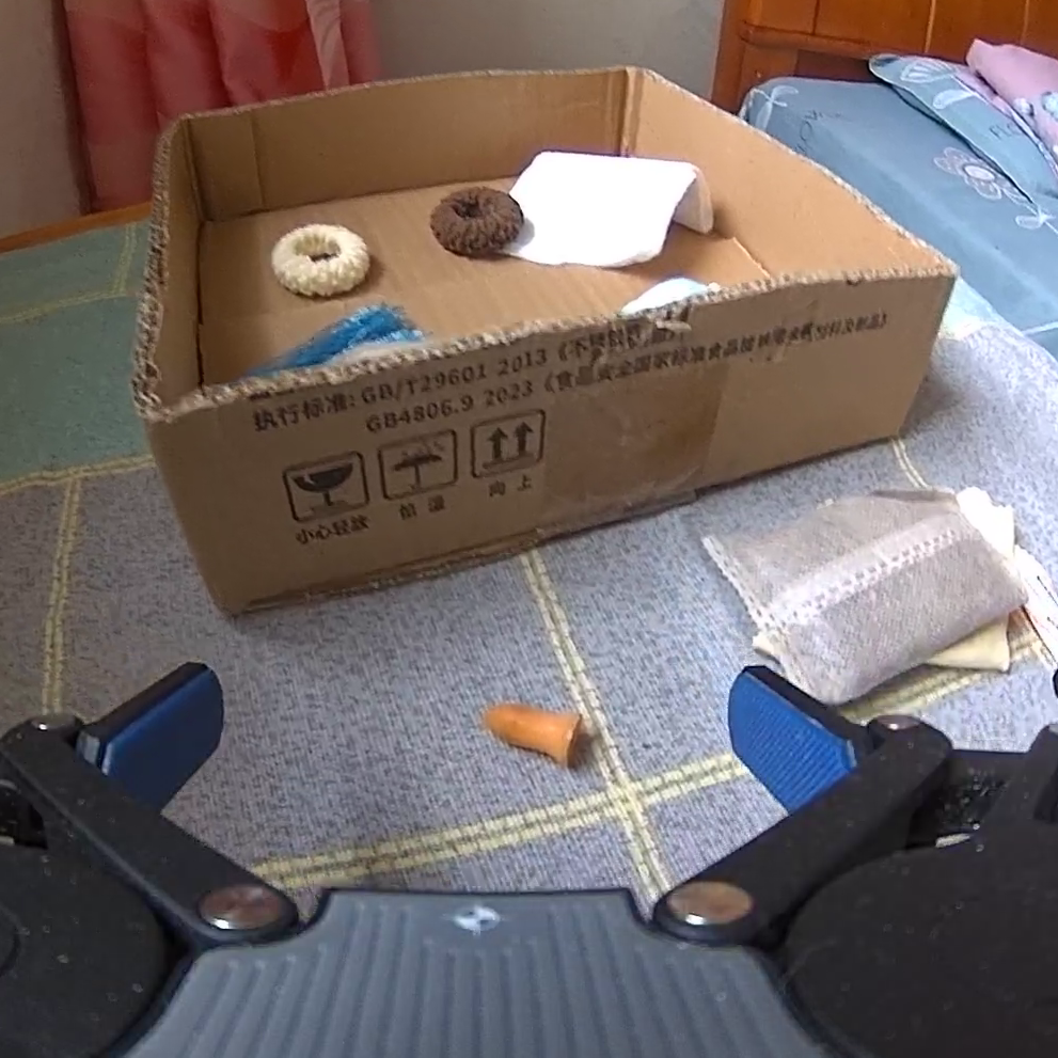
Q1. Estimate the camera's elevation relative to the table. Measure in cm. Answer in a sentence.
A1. It's 19.0 cm up.

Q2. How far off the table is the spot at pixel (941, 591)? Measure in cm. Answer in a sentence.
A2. It's 2.7 cm up.

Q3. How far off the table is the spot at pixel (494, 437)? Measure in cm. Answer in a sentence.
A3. It's 4.9 cm up.

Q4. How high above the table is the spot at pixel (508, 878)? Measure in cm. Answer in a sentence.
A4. It's 0.0 cm up.

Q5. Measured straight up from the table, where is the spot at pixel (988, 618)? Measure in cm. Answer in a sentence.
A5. It's 2.1 cm up.

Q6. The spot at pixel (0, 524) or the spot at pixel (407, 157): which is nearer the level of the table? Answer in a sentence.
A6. The spot at pixel (0, 524) is lower.

